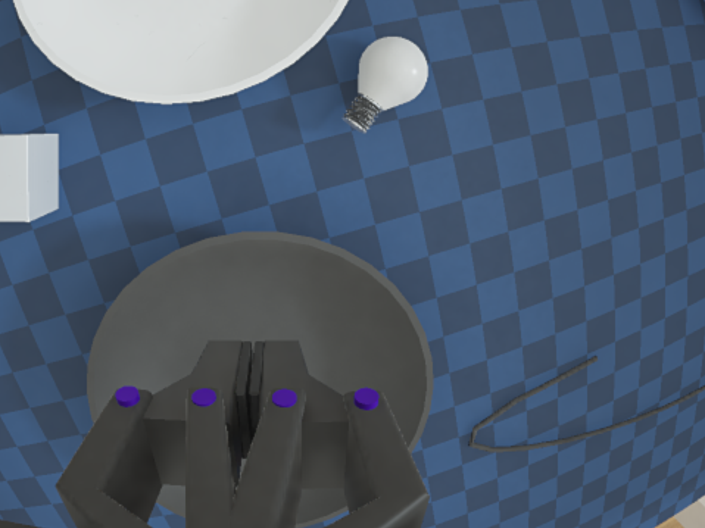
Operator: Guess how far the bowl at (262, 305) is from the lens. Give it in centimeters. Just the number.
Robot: 21
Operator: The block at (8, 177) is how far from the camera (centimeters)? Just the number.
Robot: 15
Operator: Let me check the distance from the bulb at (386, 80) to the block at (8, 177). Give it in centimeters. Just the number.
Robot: 15
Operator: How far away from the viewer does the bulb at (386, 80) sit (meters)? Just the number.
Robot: 0.18
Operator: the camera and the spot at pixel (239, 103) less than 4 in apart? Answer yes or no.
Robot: no
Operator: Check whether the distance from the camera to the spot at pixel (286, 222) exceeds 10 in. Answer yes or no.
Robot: no
